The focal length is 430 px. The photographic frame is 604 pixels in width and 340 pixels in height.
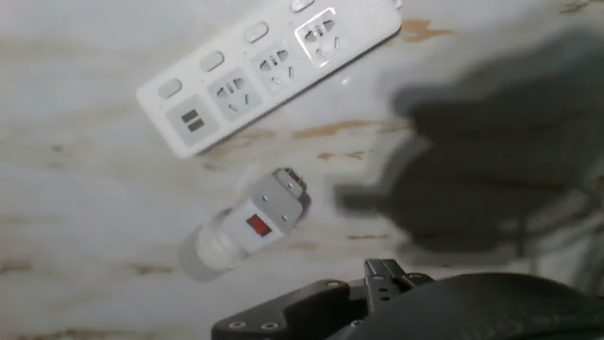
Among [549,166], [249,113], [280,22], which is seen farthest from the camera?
[549,166]

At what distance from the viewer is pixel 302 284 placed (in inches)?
16.31

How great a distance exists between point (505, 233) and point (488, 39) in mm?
172

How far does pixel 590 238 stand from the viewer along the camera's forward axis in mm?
386

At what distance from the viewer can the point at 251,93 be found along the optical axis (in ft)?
1.116

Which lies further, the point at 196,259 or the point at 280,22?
the point at 196,259

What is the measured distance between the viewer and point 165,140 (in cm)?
38.5

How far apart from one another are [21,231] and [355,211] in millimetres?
324

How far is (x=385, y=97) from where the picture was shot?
365 mm

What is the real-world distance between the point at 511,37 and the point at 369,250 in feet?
0.718

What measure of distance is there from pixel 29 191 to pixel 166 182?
133 mm

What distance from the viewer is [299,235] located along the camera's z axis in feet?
1.318

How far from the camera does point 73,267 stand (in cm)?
42.2

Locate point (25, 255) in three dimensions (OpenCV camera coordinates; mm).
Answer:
(-278, 82, 422)

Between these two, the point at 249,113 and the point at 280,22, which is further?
the point at 249,113

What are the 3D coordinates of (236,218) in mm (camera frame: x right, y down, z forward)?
(-54, 36, 324)

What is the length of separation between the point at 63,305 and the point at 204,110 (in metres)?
0.262

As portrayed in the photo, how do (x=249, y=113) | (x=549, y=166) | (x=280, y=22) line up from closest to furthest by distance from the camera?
1. (x=280, y=22)
2. (x=249, y=113)
3. (x=549, y=166)

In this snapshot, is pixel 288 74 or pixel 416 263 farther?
pixel 416 263

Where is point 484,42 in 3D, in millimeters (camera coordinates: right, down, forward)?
(144, -105, 350)

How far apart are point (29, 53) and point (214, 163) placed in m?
0.186

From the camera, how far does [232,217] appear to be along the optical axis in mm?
325

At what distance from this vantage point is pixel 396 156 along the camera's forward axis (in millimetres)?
377
